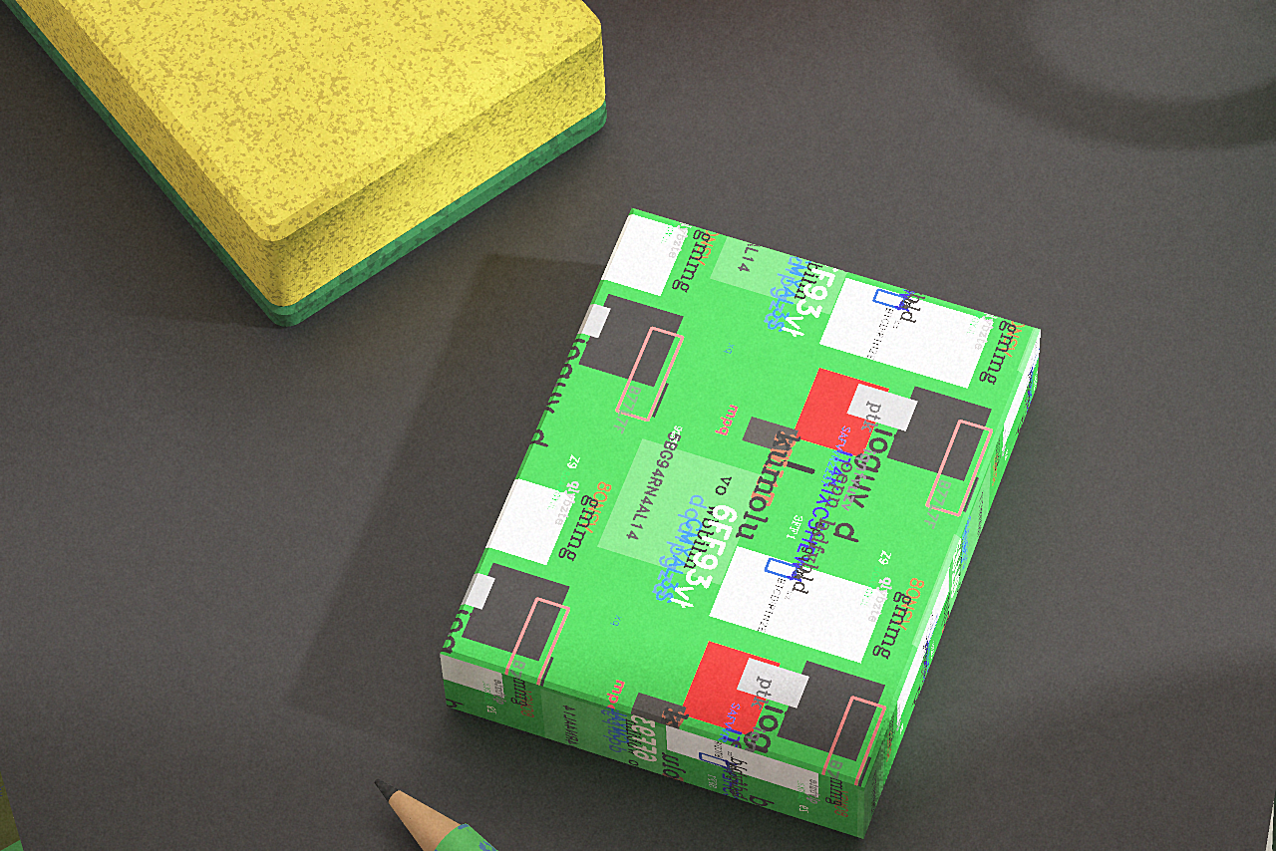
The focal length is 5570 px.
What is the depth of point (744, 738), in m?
0.917
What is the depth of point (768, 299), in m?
0.958
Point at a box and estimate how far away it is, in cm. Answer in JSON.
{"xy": [743, 521], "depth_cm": 93.7}
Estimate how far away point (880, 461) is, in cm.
94.2
